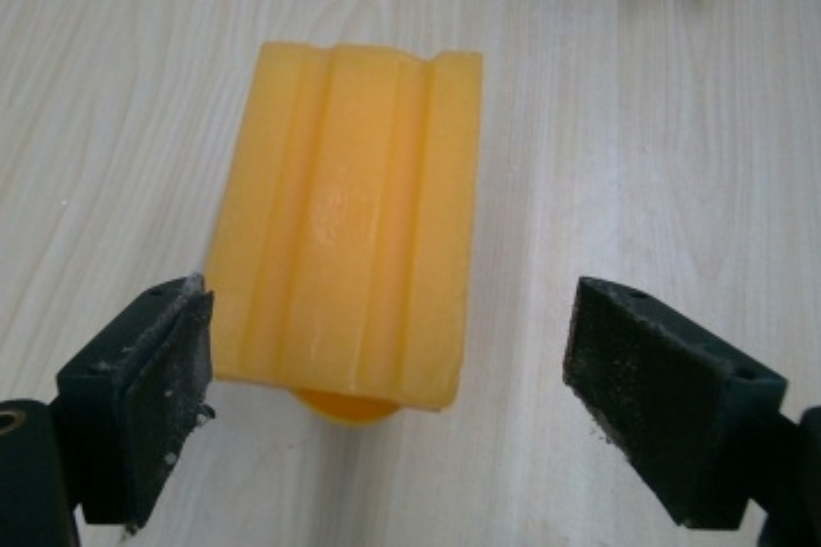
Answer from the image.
In this image, is the ridged orange block narrower than 0.1 metres? Yes or no?
Answer:
yes
What is the real-world size of the ridged orange block at its longest, in metres? Roughly is fine.
Answer:
approx. 0.11 metres
